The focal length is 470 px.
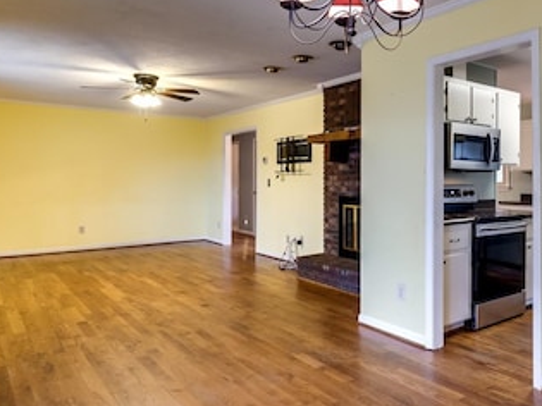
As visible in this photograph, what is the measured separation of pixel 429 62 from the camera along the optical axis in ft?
10.5

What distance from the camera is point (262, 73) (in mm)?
5359

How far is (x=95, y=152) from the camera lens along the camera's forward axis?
8504 mm

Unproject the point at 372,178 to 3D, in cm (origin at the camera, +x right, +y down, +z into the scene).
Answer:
(85, -21, 377)

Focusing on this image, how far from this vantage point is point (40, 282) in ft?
19.9

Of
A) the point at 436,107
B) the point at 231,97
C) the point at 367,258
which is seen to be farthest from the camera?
the point at 231,97

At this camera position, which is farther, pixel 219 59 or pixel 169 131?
pixel 169 131

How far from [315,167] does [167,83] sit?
2169 mm

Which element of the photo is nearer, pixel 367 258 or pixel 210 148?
pixel 367 258

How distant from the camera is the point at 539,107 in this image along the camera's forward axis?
8.09 feet

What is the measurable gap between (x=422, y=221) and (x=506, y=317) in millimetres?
1349

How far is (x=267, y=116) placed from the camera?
750 centimetres

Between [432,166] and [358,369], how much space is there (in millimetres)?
1449

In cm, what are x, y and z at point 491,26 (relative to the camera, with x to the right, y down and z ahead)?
(141, -113, 273)

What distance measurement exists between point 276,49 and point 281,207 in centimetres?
337

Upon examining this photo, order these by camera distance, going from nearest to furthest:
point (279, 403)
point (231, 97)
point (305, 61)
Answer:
1. point (279, 403)
2. point (305, 61)
3. point (231, 97)

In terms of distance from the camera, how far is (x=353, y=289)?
16.3 ft

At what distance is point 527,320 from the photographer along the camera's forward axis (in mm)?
3754

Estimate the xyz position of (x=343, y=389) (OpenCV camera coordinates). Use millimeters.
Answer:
(439, 1068, 2758)

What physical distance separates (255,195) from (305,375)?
19.7 feet

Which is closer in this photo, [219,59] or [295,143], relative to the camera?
[219,59]

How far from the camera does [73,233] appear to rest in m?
8.44

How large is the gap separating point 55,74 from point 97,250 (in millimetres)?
3439
